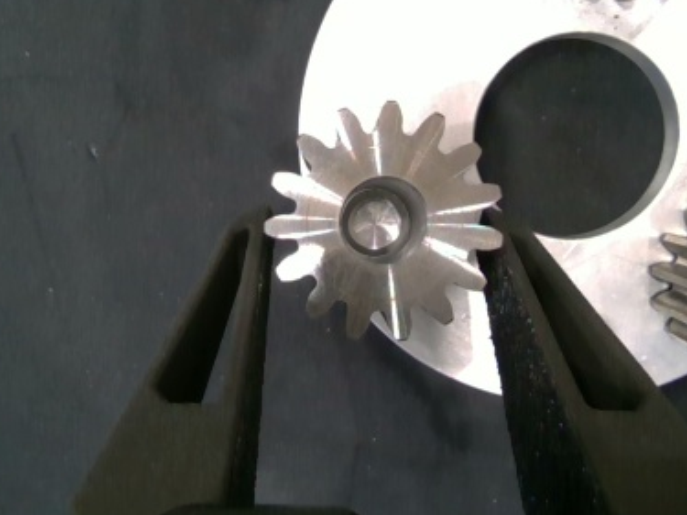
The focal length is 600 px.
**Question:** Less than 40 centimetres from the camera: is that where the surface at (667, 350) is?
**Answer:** Yep.

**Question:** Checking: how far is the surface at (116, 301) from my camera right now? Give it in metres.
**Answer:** Around 0.163 metres.

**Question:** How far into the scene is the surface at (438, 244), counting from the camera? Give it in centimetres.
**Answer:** Around 10.6 centimetres.

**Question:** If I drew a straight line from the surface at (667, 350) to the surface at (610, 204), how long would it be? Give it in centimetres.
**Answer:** Around 4.1 centimetres.

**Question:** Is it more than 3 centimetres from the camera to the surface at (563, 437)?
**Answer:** Yep.

